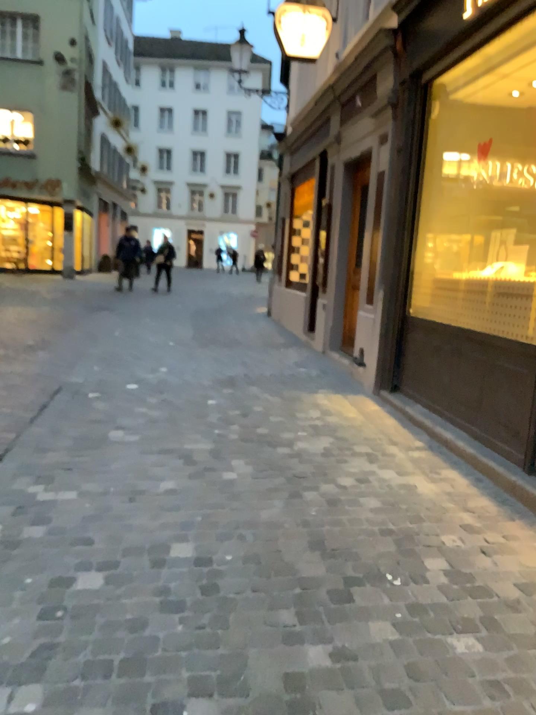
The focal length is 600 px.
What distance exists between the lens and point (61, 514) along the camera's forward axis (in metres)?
2.77

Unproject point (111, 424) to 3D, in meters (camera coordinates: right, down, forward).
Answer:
(-1.07, 0.52, 4.11)

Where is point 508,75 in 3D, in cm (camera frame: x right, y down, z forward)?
(167, -190, 414)

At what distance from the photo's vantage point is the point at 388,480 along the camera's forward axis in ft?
10.8

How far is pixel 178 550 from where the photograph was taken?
247cm

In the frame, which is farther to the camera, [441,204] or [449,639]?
[441,204]

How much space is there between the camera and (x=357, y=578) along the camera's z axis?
230 cm

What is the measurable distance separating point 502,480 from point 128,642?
2.22m

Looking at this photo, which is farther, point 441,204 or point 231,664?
point 441,204

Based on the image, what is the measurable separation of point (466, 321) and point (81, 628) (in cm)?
322

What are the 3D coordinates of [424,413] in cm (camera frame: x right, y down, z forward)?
(119, 48, 453)

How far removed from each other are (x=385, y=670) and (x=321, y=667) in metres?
0.19

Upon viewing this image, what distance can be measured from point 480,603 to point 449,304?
278 centimetres

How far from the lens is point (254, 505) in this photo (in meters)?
2.92

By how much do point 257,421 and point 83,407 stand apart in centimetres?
131

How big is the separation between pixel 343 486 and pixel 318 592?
1.04 meters

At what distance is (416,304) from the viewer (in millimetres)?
4844

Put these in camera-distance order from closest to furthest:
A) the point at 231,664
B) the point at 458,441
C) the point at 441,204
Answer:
the point at 231,664 < the point at 458,441 < the point at 441,204

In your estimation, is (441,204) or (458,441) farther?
(441,204)

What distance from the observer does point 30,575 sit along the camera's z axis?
225 cm

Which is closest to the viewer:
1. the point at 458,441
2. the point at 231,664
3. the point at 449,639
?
the point at 231,664

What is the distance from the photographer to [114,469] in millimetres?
3324

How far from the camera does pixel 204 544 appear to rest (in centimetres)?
253
